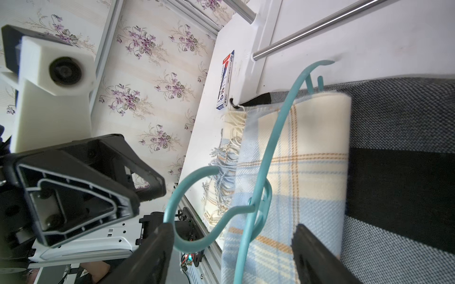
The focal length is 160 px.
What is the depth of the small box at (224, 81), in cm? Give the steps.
Actual size ~ 18.5 cm
Edges: (221, 108), (229, 54)
Apparent size = sqrt((229 - 221)**2 + (108 - 54)**2) = 55 px
Depth = focal length * actual size / apparent size = 160 * 18.5 / 55 = 53.8 cm
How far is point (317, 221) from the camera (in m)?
0.185
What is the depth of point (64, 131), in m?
0.130
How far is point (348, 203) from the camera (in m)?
0.186
